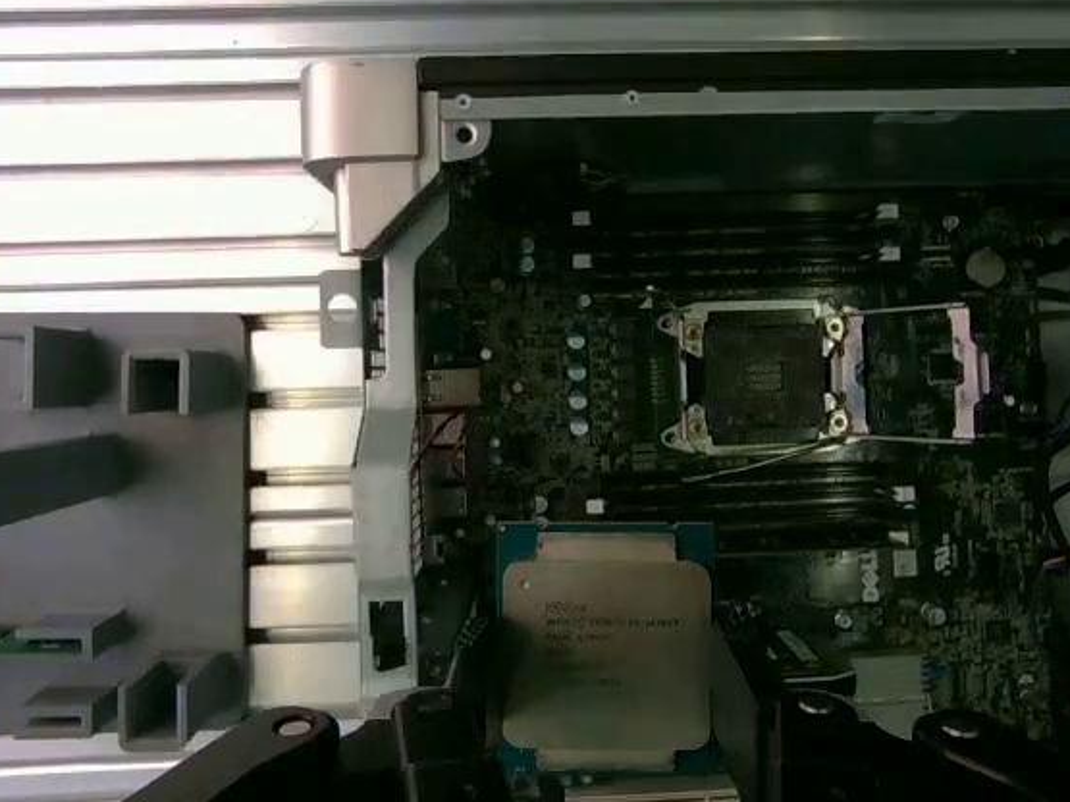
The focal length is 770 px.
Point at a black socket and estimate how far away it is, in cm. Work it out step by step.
Pixel: (749, 374)
Opposite edges: (765, 311), (765, 442)
Size in the image = 442 - 311 = 131 px
True size: about 6.4 cm
Depth = focal length * true size / size in the image = 770 * 6.4 / 131 = 37.6 cm
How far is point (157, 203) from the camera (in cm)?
38.8
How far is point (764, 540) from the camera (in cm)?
37.3
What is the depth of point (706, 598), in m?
0.155
